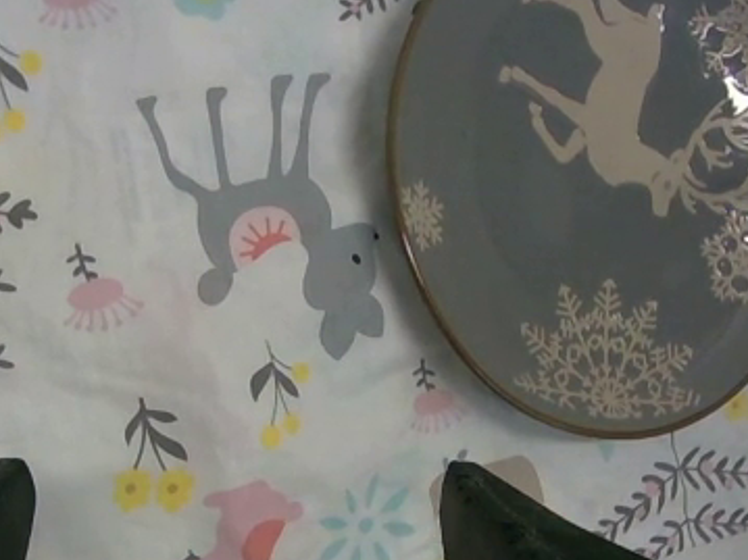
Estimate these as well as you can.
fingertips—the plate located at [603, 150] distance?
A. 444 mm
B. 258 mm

B. 258 mm

